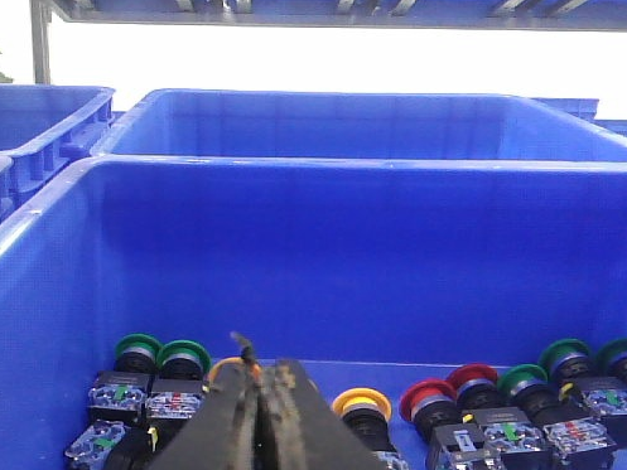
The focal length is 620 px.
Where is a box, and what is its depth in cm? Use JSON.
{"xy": [174, 122], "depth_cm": 69.7}
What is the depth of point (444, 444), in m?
0.363
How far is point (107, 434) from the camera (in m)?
0.365
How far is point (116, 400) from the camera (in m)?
0.392
